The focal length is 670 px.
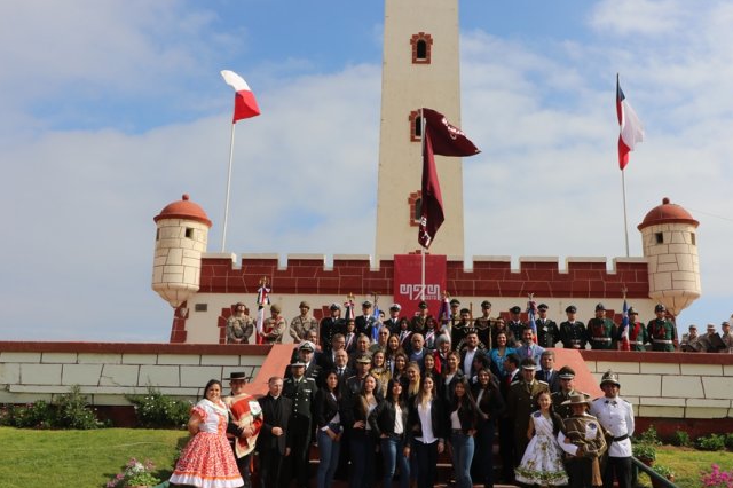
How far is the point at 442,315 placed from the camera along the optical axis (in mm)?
12633

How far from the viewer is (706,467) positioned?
28.7 ft

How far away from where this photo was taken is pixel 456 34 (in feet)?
75.9

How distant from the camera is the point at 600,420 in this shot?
7712mm

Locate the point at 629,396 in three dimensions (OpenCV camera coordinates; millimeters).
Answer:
(4517, 2627, 11351)

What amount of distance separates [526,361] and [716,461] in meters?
3.47

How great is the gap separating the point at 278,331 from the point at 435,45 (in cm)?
1400

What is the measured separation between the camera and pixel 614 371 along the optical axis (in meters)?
11.6

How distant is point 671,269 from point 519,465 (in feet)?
34.6

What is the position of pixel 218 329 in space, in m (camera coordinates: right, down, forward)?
(-3.73, 2.15, 16.99)

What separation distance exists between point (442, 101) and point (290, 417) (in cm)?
1600

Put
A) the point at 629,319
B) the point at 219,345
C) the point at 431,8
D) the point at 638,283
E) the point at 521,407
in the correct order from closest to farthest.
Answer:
the point at 521,407 → the point at 219,345 → the point at 629,319 → the point at 638,283 → the point at 431,8

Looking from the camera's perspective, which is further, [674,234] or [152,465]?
[674,234]

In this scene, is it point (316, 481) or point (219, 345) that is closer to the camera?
point (316, 481)

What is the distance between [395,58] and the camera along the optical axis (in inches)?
903

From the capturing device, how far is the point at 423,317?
35.4 ft

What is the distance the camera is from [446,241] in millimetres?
20851

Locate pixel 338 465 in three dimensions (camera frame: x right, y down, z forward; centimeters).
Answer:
(-37, 290, 878)

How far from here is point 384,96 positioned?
22.5 m

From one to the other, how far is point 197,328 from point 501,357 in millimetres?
9742

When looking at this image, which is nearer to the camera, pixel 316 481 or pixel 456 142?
pixel 316 481

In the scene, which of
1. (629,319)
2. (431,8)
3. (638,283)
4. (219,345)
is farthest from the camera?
(431,8)

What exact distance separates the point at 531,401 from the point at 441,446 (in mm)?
1227
